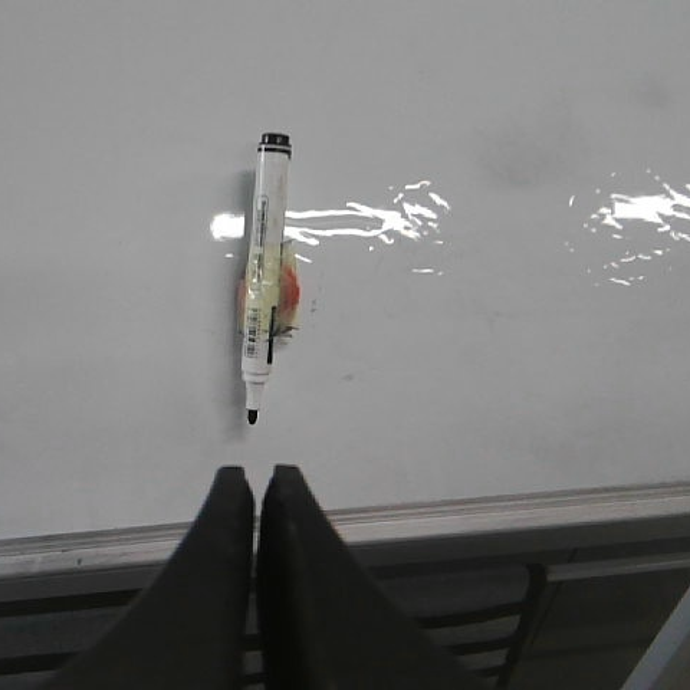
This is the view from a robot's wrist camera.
Tell me the along-axis distance from the gripper's tips to the marker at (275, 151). Close to 23.1 cm.
Should you shift left or right to be lined up with the whiteboard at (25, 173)? Left, I think.
In the wrist view, how should the gripper be shifted to sit in line with the marker? Needs 1.1 cm to the right and 2.9 cm up to point at the marker.
how far forward must the claw go to be level with the whiteboard About 23.9 cm, forward only.
